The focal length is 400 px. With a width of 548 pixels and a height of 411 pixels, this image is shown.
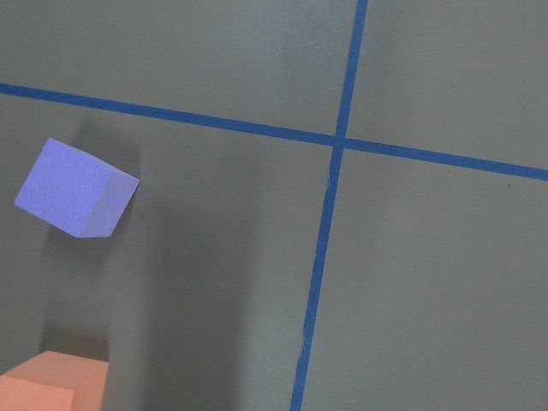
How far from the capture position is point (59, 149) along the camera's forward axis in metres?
0.321

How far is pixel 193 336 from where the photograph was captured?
0.372m

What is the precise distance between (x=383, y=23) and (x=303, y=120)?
123mm

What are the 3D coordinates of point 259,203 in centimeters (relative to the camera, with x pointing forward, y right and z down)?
(37.8, -1.5, -0.1)

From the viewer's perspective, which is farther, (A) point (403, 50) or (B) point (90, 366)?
(A) point (403, 50)

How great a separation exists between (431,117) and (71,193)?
32.9 centimetres

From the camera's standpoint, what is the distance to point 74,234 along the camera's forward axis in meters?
0.316

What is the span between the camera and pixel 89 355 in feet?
1.221

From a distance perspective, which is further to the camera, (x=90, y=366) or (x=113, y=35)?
(x=113, y=35)

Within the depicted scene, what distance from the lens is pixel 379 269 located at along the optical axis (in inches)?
14.68

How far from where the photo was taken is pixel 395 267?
1.223ft

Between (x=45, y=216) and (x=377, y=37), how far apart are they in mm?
339

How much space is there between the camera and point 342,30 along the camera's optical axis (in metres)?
0.385

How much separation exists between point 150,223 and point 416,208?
0.834 ft

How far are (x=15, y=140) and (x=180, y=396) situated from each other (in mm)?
293

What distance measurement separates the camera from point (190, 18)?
15.29 inches

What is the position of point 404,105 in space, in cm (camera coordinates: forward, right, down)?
(38.0, 12.6, -9.5)

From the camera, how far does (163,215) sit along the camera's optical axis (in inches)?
14.90

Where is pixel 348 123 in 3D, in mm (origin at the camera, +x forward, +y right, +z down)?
(380, 71, -77)

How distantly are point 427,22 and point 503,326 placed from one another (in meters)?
0.299
